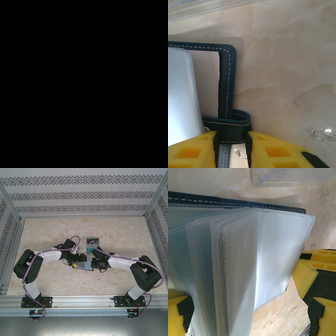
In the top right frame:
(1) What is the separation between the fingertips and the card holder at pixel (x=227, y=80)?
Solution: 4cm.
